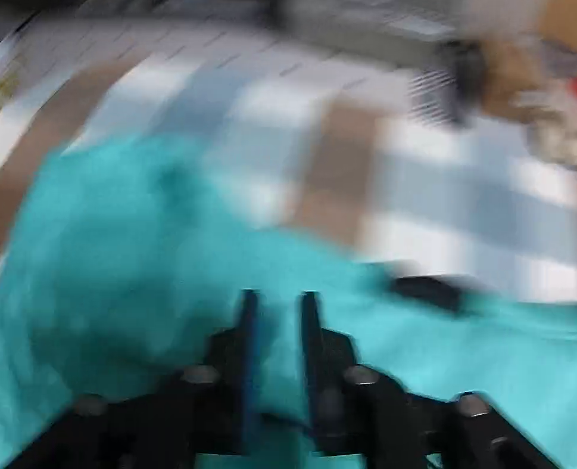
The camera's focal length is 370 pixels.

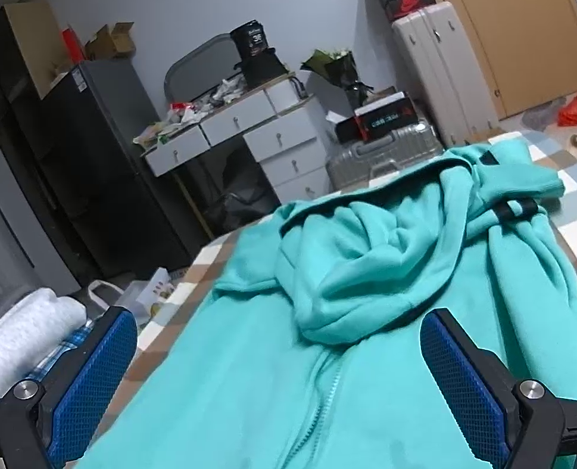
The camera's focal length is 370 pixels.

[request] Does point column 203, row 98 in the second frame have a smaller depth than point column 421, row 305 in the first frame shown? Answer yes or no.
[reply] no
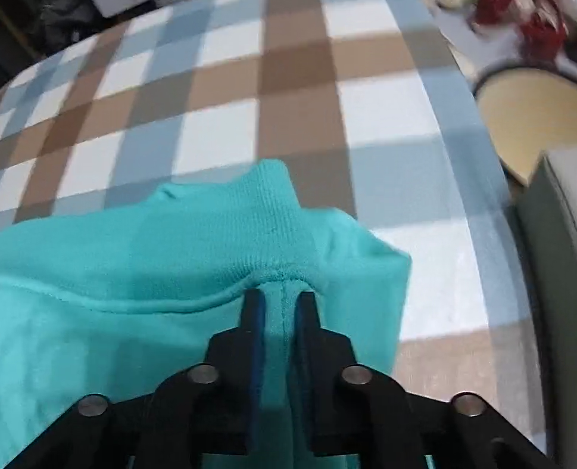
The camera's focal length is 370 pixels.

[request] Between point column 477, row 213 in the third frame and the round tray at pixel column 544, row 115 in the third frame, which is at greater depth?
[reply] round tray at pixel column 544, row 115 in the third frame
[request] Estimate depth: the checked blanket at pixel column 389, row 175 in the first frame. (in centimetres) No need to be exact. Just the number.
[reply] 21
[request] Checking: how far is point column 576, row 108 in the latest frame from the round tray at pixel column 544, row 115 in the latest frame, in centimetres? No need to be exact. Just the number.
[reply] 5
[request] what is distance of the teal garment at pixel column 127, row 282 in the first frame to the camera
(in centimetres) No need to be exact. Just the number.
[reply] 15
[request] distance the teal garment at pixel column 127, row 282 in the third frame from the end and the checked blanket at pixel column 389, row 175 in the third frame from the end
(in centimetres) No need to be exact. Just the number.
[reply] 15
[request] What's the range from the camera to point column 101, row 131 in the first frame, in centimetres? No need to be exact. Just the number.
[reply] 22
